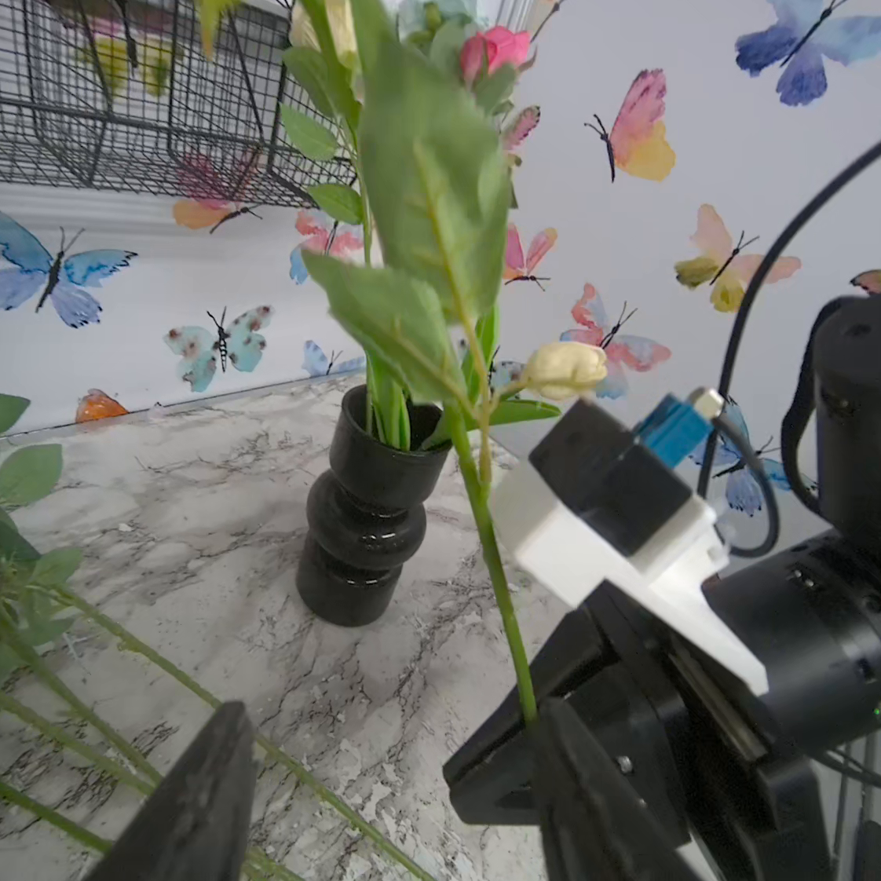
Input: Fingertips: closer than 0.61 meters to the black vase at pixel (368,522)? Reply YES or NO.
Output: YES
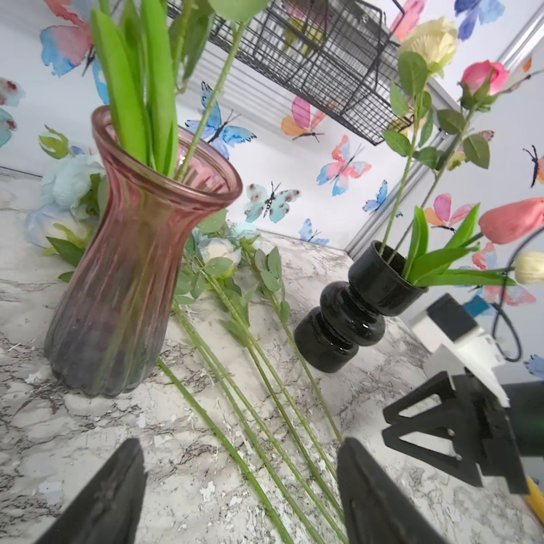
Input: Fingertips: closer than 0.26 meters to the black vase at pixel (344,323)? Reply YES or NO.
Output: NO
